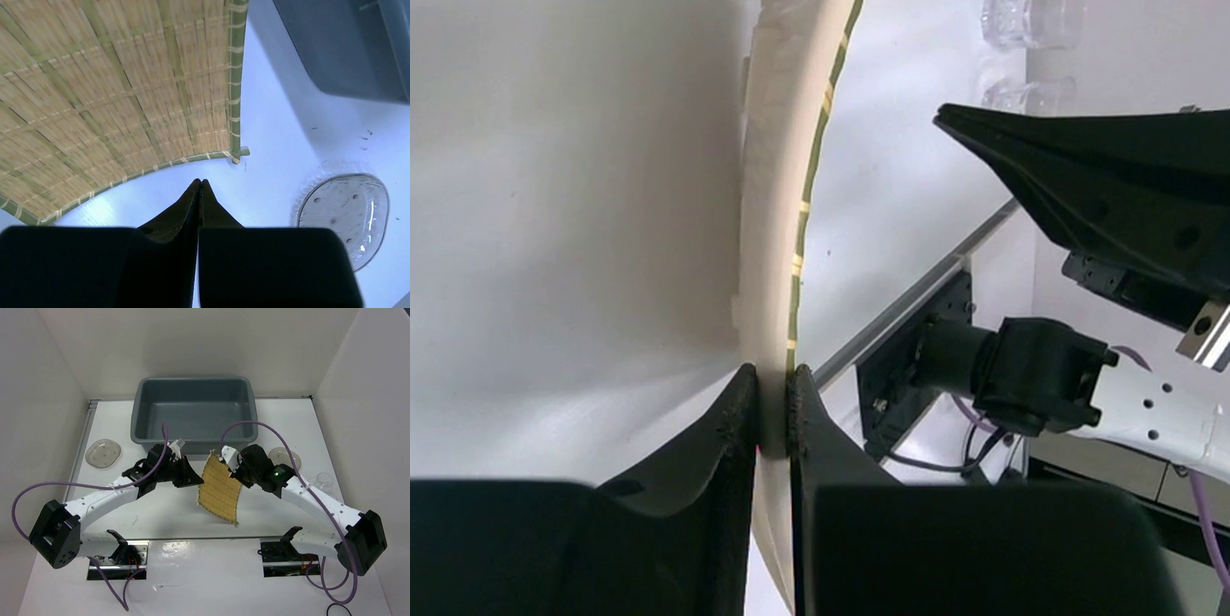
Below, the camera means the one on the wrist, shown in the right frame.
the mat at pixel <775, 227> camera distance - 12.4 centimeters.
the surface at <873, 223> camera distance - 43.9 centimeters.
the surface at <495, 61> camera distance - 20.8 centimeters.
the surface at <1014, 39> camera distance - 52.3 centimeters.
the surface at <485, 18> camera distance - 20.2 centimeters.
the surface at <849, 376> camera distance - 44.1 centimeters.
